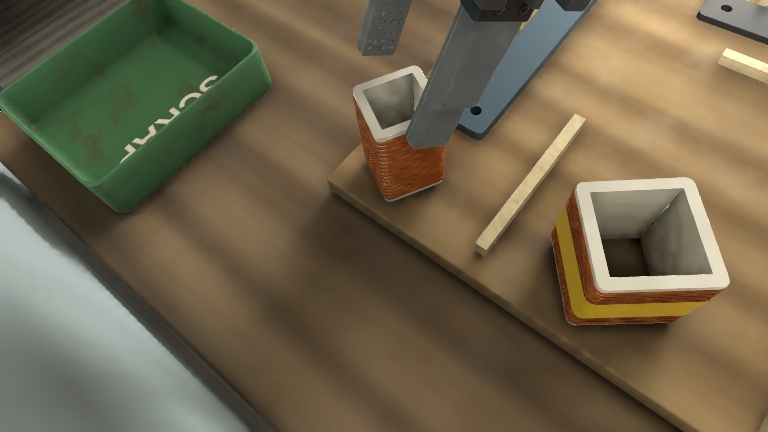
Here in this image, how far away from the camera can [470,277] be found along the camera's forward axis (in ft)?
0.92

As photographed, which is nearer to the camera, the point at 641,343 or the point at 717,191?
the point at 641,343

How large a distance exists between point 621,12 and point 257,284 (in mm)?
331

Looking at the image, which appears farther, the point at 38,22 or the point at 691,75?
the point at 38,22

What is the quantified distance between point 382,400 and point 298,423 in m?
0.05

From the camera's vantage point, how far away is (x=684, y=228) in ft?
0.76

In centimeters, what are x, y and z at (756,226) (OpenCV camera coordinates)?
(21.4, 0.6, 27.8)

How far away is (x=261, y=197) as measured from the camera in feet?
1.10

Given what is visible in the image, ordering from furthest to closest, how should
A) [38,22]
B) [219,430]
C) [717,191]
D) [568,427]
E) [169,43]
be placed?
[38,22] → [169,43] → [717,191] → [568,427] → [219,430]

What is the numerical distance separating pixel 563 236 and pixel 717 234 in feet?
0.32

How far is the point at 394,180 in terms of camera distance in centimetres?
28.5

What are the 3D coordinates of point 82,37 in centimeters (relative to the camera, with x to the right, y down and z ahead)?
(-23.0, -13.6, 37.0)

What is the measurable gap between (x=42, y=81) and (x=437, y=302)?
33.5cm

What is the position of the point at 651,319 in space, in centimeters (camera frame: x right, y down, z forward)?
(13.7, 5.3, 24.9)

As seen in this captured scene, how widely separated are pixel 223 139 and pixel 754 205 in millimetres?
349

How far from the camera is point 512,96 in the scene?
325 millimetres

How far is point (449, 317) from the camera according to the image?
28.4 cm

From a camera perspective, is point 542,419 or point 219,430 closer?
point 219,430

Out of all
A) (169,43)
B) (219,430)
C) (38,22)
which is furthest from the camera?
(38,22)

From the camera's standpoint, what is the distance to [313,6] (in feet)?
1.38

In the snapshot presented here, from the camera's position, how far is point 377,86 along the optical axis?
0.874 feet

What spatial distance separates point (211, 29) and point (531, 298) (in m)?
0.31

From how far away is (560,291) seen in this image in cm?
27.0
